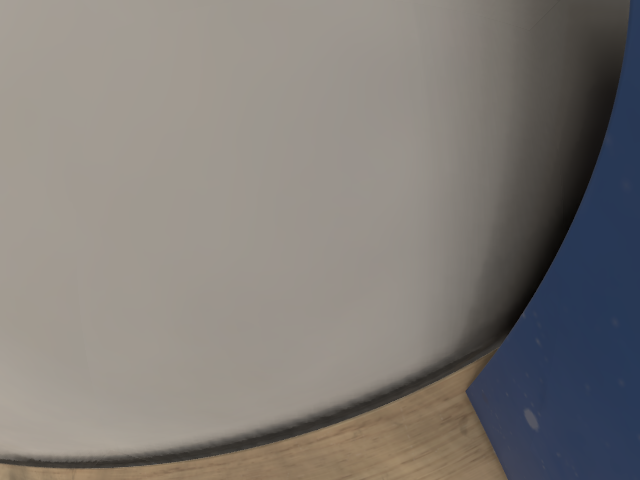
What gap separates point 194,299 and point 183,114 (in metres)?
0.06

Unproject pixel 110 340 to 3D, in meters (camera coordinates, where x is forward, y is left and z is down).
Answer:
(0.096, 0.081, 0.039)

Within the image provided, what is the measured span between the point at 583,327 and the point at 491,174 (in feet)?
0.19

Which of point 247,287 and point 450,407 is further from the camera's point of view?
point 450,407

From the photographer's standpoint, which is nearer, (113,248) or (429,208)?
(113,248)

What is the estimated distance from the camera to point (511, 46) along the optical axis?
0.06 meters

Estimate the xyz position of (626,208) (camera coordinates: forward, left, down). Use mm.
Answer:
(42, -64, -7)

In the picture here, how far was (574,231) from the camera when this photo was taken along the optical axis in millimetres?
62

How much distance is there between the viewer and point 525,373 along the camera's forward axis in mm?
110

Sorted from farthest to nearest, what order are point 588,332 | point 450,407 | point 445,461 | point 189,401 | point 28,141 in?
1. point 450,407
2. point 445,461
3. point 189,401
4. point 588,332
5. point 28,141

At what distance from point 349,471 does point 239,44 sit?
10.94 inches

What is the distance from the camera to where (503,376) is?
0.14 meters

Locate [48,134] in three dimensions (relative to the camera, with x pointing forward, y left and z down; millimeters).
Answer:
(45, 57, -22)

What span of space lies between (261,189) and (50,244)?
6.1 centimetres

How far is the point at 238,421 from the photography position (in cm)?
20.8

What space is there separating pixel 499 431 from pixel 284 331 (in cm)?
17.1

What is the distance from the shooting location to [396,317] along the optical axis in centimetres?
14.6

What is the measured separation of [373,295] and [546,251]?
0.420 feet

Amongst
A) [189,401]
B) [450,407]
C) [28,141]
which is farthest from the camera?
[450,407]

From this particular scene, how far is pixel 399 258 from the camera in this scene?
111 millimetres

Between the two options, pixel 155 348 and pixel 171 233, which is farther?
pixel 155 348

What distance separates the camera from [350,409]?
0.28 m

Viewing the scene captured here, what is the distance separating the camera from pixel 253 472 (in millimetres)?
220
